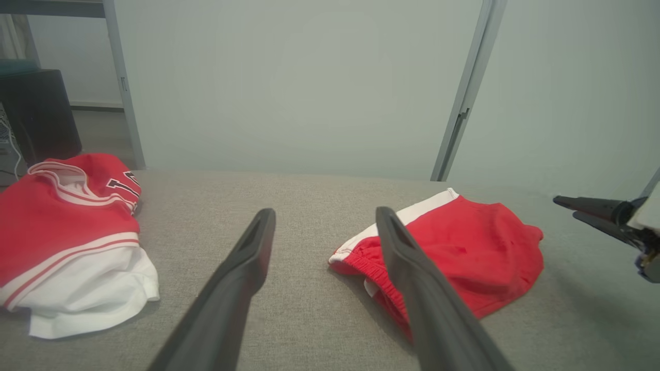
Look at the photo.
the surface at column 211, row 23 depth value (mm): 600
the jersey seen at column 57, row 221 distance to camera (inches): 9.6
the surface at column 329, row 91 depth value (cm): 70.5
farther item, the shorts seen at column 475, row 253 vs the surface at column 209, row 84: surface at column 209, row 84
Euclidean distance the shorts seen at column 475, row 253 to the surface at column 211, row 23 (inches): 29.0
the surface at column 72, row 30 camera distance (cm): 191.5
